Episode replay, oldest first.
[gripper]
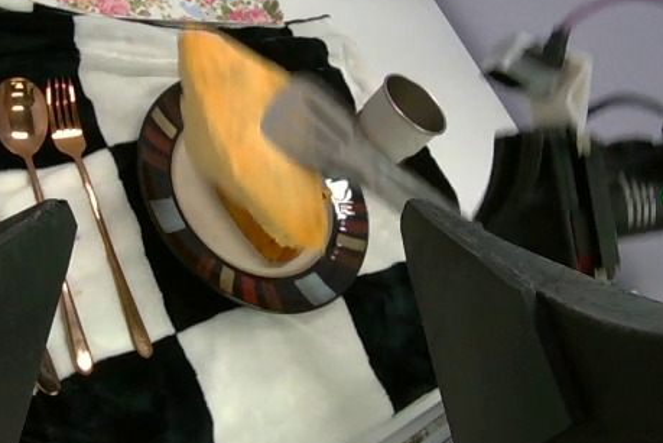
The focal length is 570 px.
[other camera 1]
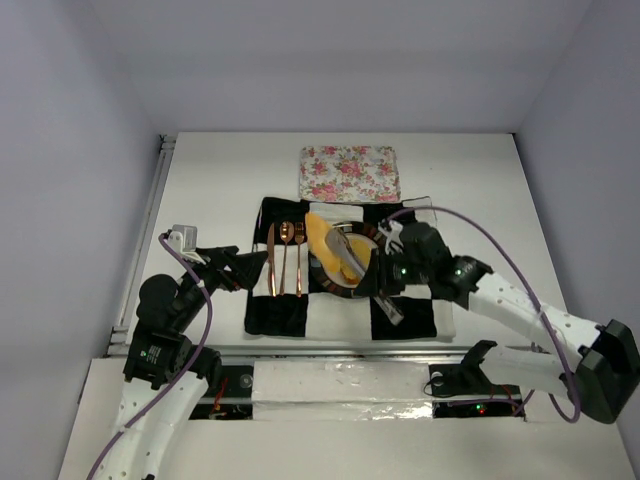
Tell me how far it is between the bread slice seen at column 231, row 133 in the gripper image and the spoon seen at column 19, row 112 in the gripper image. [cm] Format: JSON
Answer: {"estimate_cm": 16.0}
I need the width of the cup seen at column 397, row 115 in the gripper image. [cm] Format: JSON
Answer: {"estimate_cm": 7.1}
